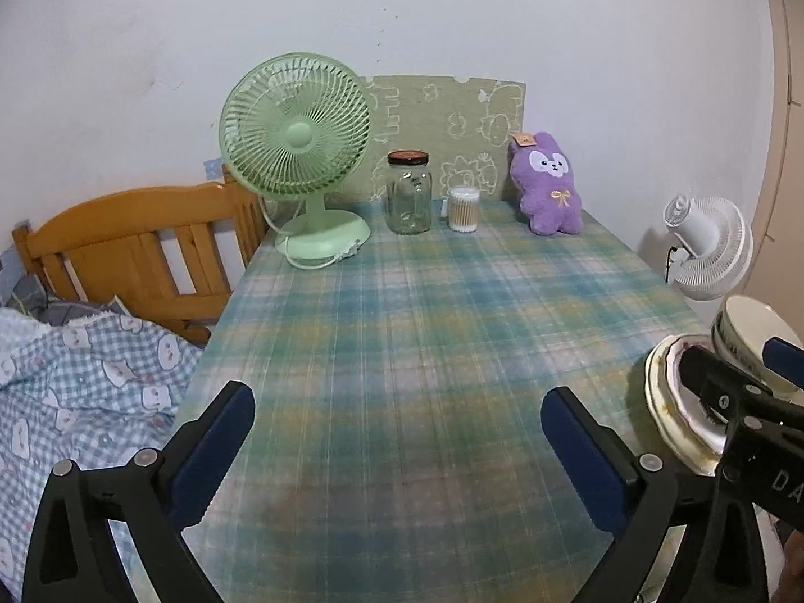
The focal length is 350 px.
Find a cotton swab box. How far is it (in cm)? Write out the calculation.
Location: (463, 209)
Edges: (460, 232), (464, 186)
Size in the image = sqrt((464 - 460)^2 + (232 - 186)^2) = 46 px
True size ≈ 8.4 cm
Distance from the camera = focal length * true size / size in the image = 350 * 8.4 / 46 = 63.9 cm
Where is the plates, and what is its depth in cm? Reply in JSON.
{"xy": [665, 402], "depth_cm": 23.2}
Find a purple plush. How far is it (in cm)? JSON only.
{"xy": [550, 188], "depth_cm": 58.3}
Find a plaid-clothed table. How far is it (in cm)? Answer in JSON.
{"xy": [421, 343], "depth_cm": 39.4}
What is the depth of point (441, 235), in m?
0.610
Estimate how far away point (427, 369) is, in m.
0.363
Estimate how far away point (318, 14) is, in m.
0.479
